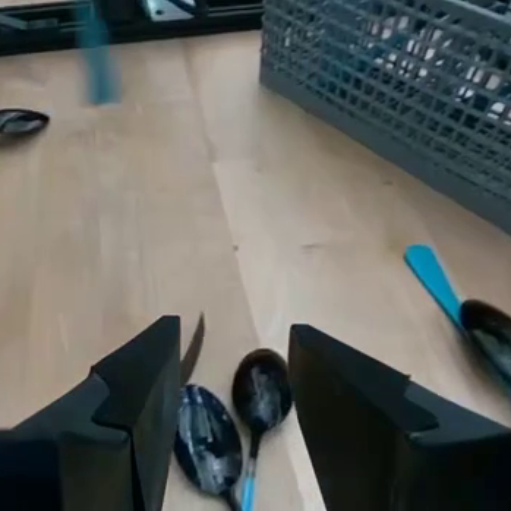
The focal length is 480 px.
To make space for a caption beside the dark spoon at 505,344, away from the light-blue handle at 420,258, should the image be padded on the left or right edge?
right

If a sheet slid horizontally across the camera's lens and covered the light-blue handle at 420,258 before the dark spoon at 505,344, which side did it come in from, left or right?
left

